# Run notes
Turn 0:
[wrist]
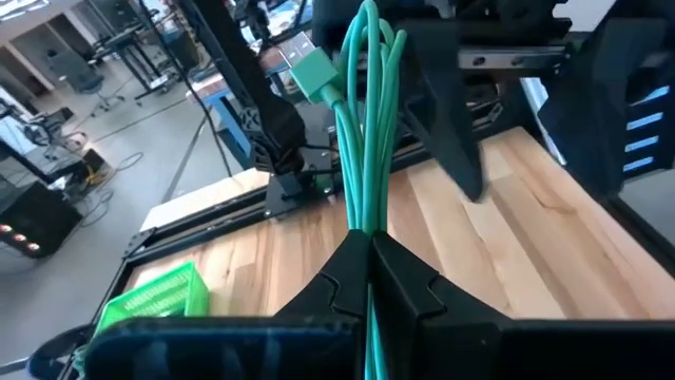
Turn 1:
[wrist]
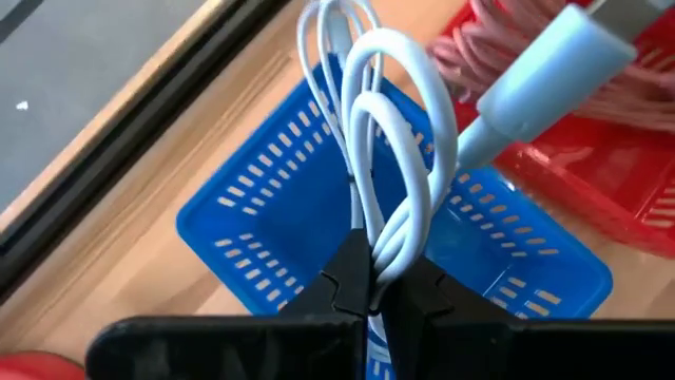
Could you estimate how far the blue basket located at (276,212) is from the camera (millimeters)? 195 millimetres or so.
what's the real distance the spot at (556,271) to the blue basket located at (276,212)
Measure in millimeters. The distance is about 143 millimetres.
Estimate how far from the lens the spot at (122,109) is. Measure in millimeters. The depth is 209 millimetres.
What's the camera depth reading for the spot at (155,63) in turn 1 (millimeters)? About 209 millimetres.
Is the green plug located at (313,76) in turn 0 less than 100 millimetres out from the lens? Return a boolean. false
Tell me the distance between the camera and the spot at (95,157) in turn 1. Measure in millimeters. Close to 210 millimetres.
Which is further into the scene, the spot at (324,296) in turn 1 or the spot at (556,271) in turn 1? The spot at (556,271) in turn 1 lies farther out.
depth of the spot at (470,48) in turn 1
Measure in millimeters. Approximately 134 millimetres.
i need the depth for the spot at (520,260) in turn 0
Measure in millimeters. 374 millimetres or so.
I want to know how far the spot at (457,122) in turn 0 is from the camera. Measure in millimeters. Estimated at 143 millimetres.
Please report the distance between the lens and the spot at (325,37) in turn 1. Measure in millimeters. The spot at (325,37) in turn 1 sits about 142 millimetres away.
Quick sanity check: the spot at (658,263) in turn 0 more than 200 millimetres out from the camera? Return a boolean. true
